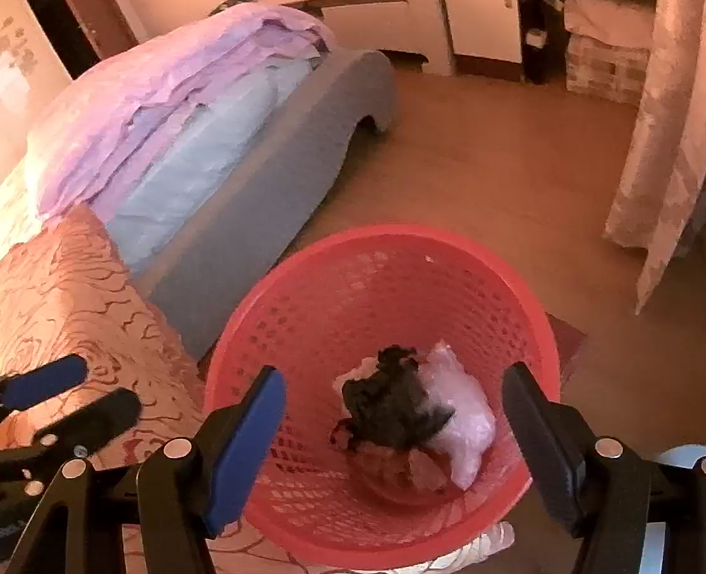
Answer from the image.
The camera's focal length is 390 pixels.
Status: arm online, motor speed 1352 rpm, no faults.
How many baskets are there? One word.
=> One
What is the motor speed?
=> 1352 rpm
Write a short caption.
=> A gripper hovers over a red plastic basket with crumpled black and white items inside, in a bedroom.
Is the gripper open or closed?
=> The gripper is open.
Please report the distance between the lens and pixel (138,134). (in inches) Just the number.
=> 28.8
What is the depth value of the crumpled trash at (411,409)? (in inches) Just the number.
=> 10.1
